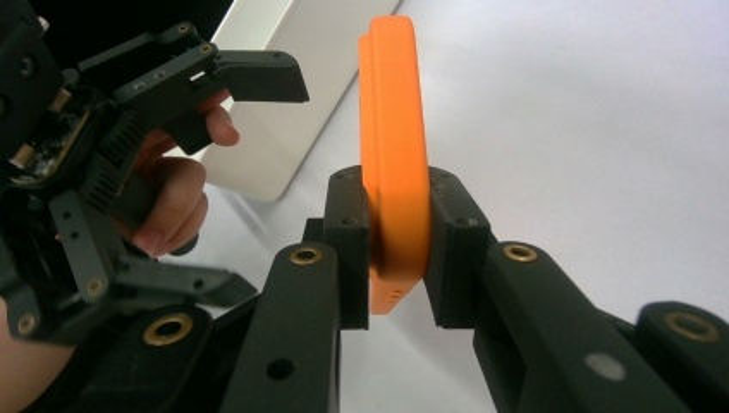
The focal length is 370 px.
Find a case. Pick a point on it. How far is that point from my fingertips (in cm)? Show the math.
Where the fingertips would meet: pixel (393, 235), depth ~ 11.2 cm
Case: pixel (396, 129), depth ~ 10.2 cm
Ahead = object depth - fingertip depth = 10.2 - 11.2 = -1.0 cm
Right of the fingertips ~ 0.0 cm
Down from the fingertips ~ -2.9 cm
Distance = sqrt(ahead**2 + right**2 + down**2) = sqrt((-1.0)**2 + 0.0**2 + (-2.9)**2) = 3.1 cm
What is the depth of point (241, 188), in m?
0.328
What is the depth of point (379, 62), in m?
0.107
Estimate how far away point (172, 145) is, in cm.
20.3
